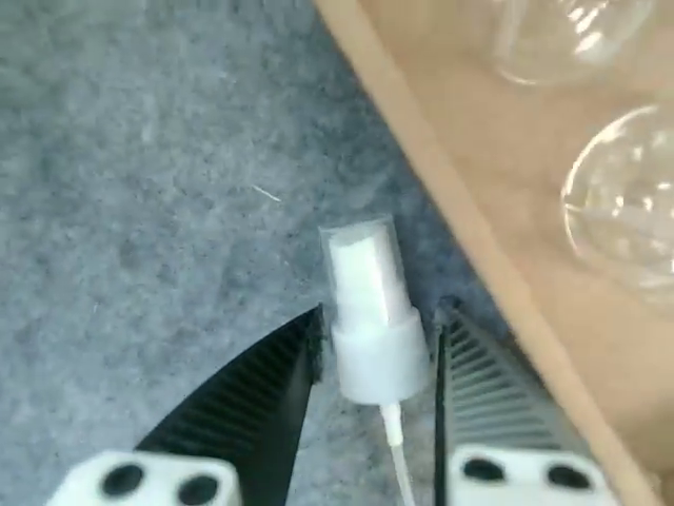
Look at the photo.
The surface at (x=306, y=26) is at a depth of 109 mm.
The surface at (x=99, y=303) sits 135 mm from the camera.
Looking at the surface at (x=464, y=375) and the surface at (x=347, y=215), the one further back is the surface at (x=347, y=215).
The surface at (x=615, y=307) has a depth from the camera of 116 mm.
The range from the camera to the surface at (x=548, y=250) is 115 mm.
